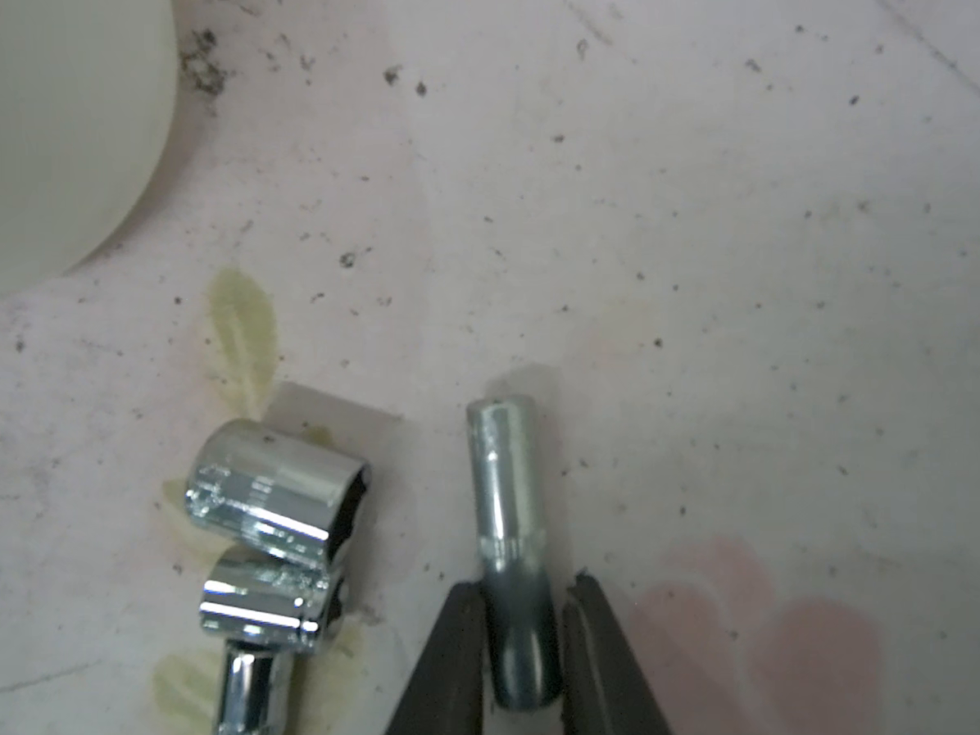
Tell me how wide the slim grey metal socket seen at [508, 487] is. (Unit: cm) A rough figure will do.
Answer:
1 cm
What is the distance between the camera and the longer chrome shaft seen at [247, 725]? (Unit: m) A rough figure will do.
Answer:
0.09 m
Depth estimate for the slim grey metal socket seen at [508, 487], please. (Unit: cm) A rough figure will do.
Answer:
9 cm
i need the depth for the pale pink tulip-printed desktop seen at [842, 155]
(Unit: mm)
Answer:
100 mm
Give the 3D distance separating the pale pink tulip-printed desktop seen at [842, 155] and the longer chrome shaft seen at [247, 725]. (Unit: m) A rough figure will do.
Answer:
0.14 m
